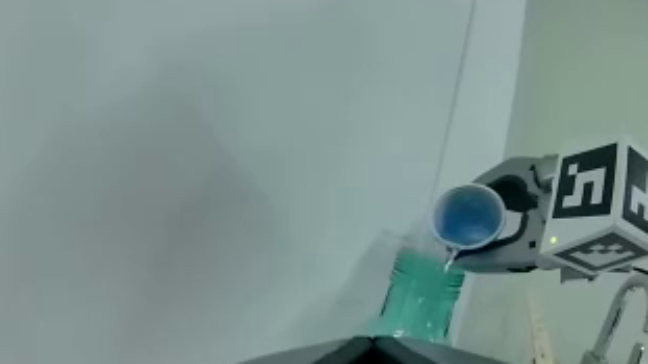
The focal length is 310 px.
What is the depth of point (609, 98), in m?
0.714
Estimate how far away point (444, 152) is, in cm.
40.7
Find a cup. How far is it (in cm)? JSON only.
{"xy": [471, 219], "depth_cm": 31.6}
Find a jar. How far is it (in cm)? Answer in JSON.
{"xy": [421, 290], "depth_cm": 25.2}
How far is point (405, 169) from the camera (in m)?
0.394
